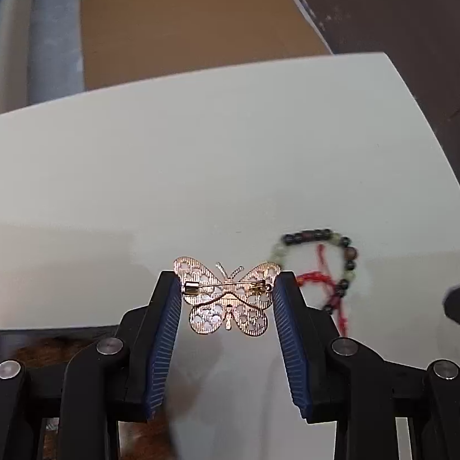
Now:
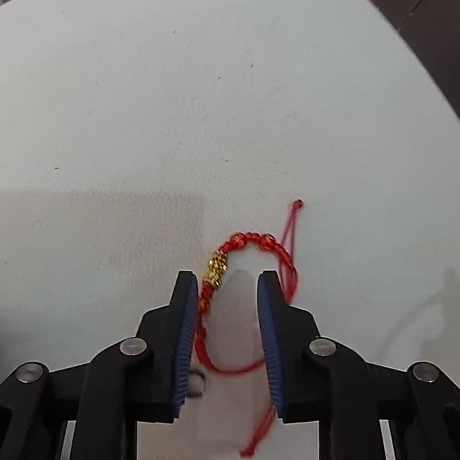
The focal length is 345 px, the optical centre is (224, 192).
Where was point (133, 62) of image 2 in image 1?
[295, 164]
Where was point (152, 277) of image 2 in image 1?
hidden
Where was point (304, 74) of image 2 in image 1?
[395, 193]
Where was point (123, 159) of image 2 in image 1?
[288, 233]
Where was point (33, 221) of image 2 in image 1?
[221, 265]
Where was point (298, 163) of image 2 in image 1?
[387, 252]
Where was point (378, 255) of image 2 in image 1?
[423, 314]
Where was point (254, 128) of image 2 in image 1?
[365, 226]
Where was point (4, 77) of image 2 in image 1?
[192, 146]
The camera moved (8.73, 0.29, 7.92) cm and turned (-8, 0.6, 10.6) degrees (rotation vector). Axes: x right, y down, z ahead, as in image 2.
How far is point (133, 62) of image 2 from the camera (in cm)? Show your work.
Match in image 1: (295, 164)
Lens distortion: too large to triangulate
Estimated depth ≈ 16.2 cm
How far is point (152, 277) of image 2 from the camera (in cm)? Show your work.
Match in image 1: hidden, so can't triangulate
Estimated depth ≈ 13.7 cm
